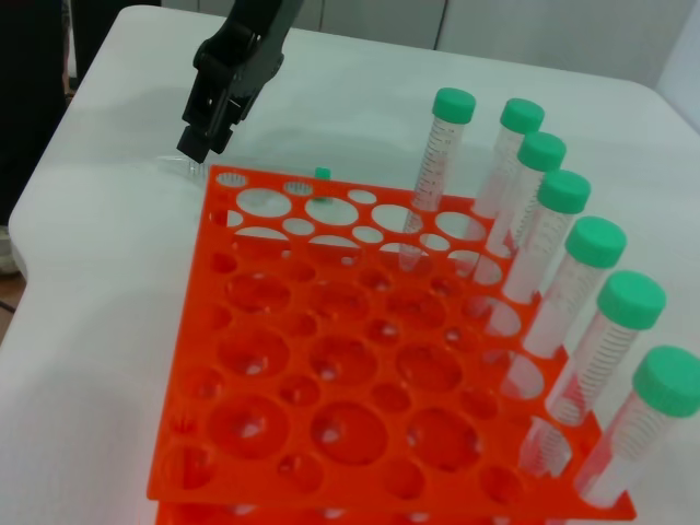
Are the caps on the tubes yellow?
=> No, the tube caps are green.
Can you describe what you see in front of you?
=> A red rack full of round holes sits on a white table, with clear green-capped tubes standing along its right and far sides and a black gripper-like part near its far left corner.
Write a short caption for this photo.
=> A red rack holds green-capped tubes on a white table.
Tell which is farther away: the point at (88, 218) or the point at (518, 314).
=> That would be the point at (88, 218).
